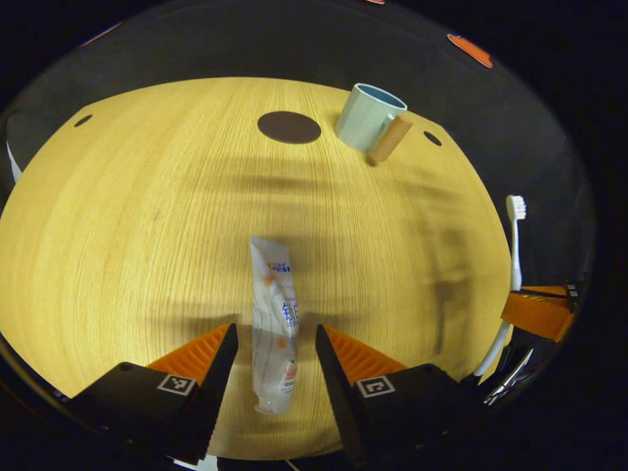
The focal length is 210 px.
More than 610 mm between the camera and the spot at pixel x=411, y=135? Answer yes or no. No.
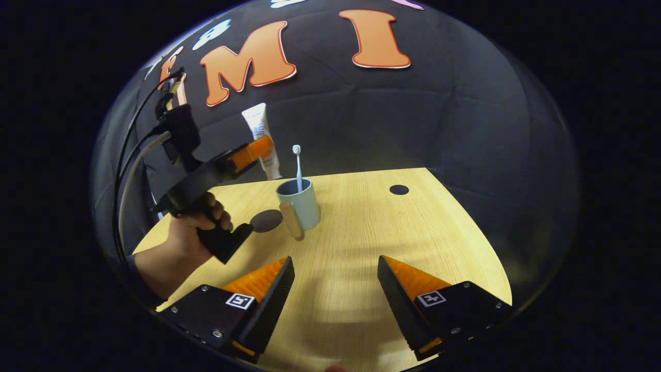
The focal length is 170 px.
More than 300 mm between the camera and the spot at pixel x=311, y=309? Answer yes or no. No.
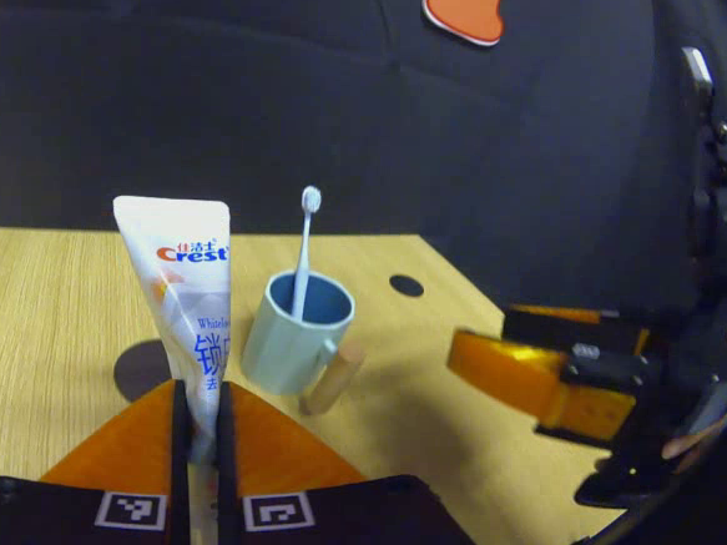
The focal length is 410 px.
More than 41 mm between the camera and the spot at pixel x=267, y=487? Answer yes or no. Yes.
